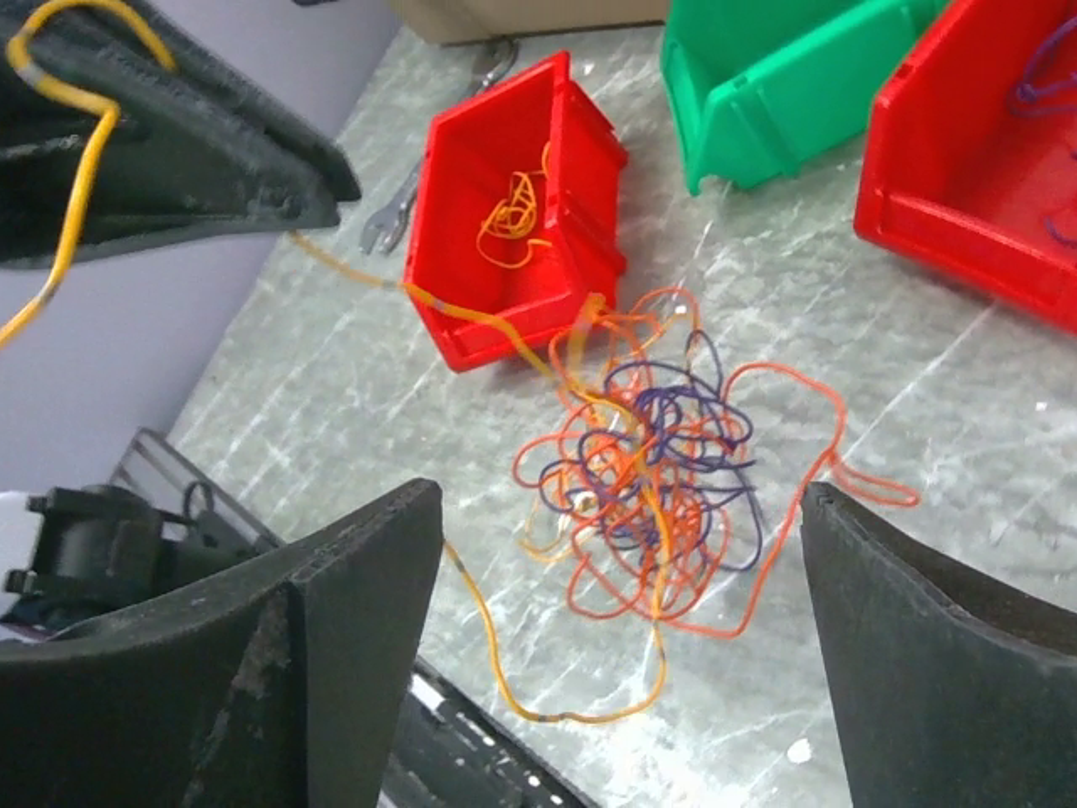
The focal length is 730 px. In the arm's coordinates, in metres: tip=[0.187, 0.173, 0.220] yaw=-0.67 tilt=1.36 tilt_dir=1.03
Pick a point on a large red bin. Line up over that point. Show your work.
Large red bin: pixel (1015, 253)
Where the gripper would land: (893, 633)
Error right in the picture ≈ 0.082 m
Error up in the picture ≈ 0.139 m
Picture right, in the arm's axes = (cos(yaw), sin(yaw)) = (cos(-0.67), sin(-0.67)) = (0.784, -0.621)
Picture up, in the arm's axes = (-sin(yaw), cos(yaw)) = (0.621, 0.784)
Move = error right × picture right + error up × picture up = 0.082 × (0.784, -0.621) + 0.139 × (0.621, 0.784) = (0.151, 0.058) m
Goal = tip + move = (0.187, 0.173) + (0.151, 0.058) = (0.338, 0.231) m
Distance to move = √(0.151² + 0.058²) = 0.162 m
Lined up before the move (within 0.02 m)? 0.162 ≥ 0.02, so no
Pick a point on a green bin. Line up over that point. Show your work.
Green bin: pixel (763, 101)
Where the gripper would land: (893, 633)
Error right in the picture ≈ -0.010 m
Error up in the picture ≈ 0.254 m
Picture right, in the arm's axes = (cos(yaw), sin(yaw)) = (cos(-0.67), sin(-0.67)) = (0.784, -0.621)
Picture up, in the arm's axes = (-sin(yaw), cos(yaw)) = (0.621, 0.784)
Move = error right × picture right + error up × picture up = -0.010 × (0.784, -0.621) + 0.254 × (0.621, 0.784) = (0.150, 0.205) m
Goal = tip + move = (0.187, 0.173) + (0.150, 0.205) = (0.337, 0.378) m
Distance to move = √(0.150² + 0.205²) = 0.254 m
Lined up before the move (within 0.02 m)? 0.254 ≥ 0.02, so no
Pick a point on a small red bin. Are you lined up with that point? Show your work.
Small red bin: pixel (498, 337)
Where the gripper would land: (893, 633)
Error right in the picture ≈ -0.206 m
Error up in the picture ≈ 0.189 m
Picture right, in the arm's axes = (cos(yaw), sin(yaw)) = (cos(-0.67), sin(-0.67)) = (0.784, -0.621)
Picture up, in the arm's axes = (-sin(yaw), cos(yaw)) = (0.621, 0.784)
Move = error right × picture right + error up × picture up = -0.206 × (0.784, -0.621) + 0.189 × (0.621, 0.784) = (-0.044, 0.276) m
Goal = tip + move = (0.187, 0.173) + (-0.044, 0.276) = (0.143, 0.449) m
Distance to move = √((-0.044)² + 0.276²) = 0.279 m
Lined up (within 0.02 m)? 0.279 ≥ 0.02, so no
